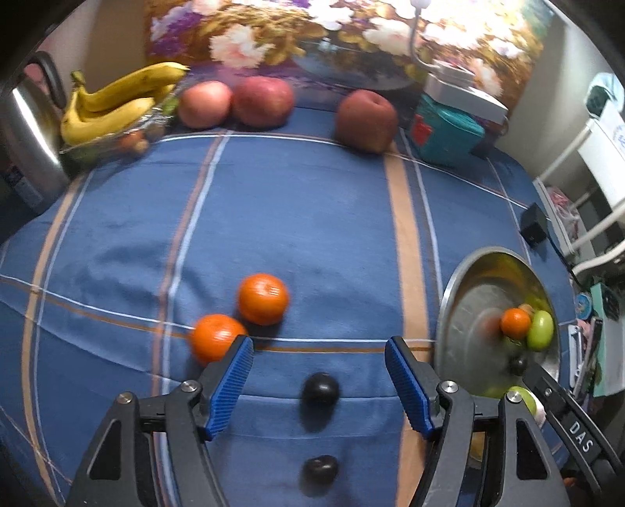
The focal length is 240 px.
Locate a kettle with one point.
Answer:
(27,129)

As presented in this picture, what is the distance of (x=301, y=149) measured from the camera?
0.249 m

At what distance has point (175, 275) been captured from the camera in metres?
0.177

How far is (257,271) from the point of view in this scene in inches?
7.50

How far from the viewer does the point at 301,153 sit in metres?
0.246

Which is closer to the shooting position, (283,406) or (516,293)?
(283,406)

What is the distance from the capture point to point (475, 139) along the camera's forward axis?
23.1cm

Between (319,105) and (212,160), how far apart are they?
180 mm

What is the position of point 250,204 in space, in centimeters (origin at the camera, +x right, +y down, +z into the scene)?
(-6.2, -6.5, 21.2)

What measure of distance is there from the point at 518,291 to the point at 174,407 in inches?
13.52

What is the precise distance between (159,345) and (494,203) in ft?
1.490

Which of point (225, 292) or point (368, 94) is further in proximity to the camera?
point (368, 94)

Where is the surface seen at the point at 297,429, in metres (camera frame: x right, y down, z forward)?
(-0.014, 0.116, 0.151)

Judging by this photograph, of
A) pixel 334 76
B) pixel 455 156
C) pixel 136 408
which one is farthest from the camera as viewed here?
pixel 455 156

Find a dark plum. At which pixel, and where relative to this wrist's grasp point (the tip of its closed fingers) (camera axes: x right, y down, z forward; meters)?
[320,390], offset (0.003, 0.042, 0.015)

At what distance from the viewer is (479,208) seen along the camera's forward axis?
0.270 metres

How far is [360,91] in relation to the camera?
218 mm

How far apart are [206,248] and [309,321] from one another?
107mm

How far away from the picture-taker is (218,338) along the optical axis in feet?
0.454
